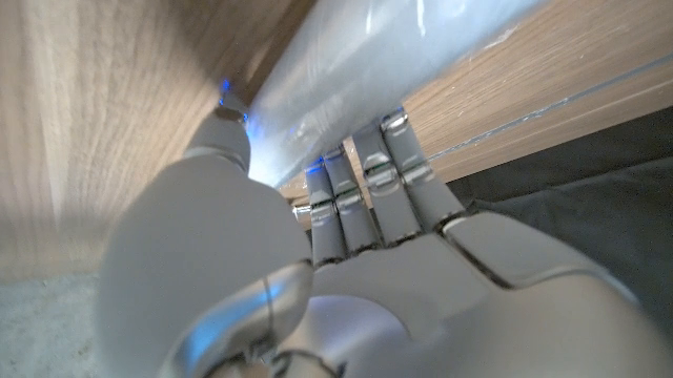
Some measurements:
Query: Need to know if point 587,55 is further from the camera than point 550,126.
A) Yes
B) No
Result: B
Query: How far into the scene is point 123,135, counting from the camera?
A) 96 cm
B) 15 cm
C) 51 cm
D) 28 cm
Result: B
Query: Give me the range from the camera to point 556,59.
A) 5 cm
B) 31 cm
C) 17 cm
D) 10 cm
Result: C
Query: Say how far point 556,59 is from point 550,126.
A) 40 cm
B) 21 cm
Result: B
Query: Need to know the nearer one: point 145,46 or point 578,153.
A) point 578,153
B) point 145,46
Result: B
